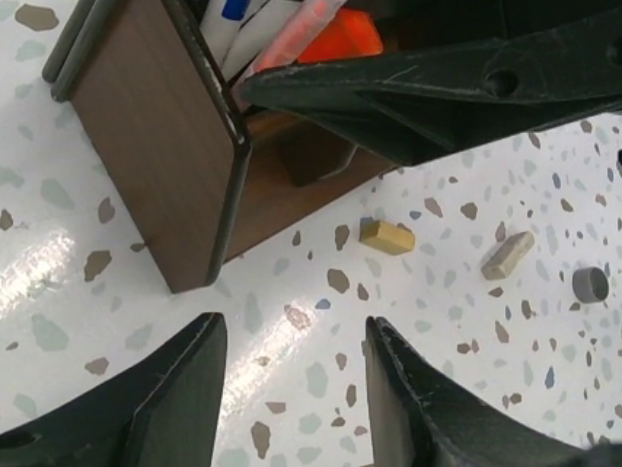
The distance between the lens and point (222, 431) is 316 millimetres.
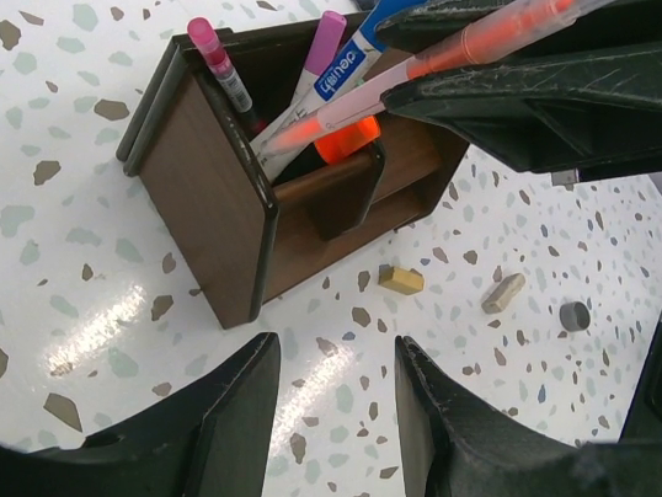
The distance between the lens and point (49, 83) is 322 millimetres.
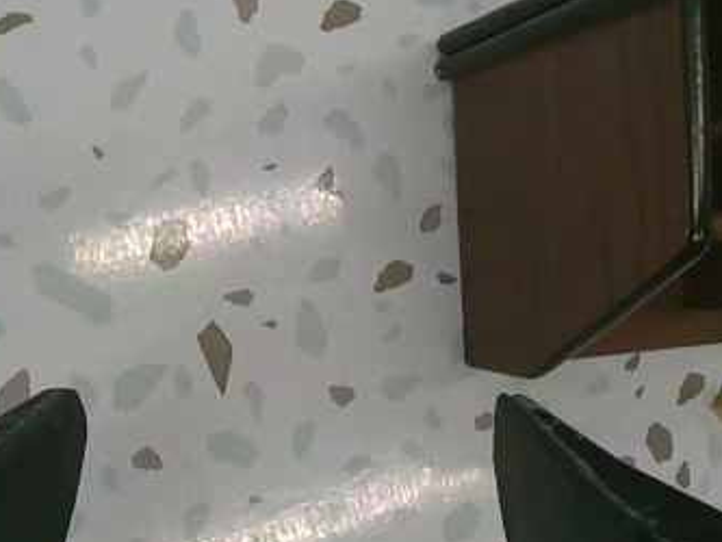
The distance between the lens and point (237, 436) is 319 millimetres.
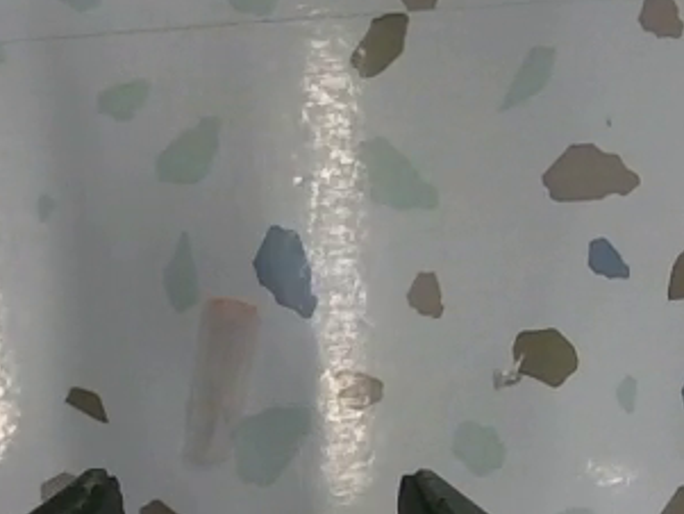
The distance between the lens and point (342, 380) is 191 millimetres.
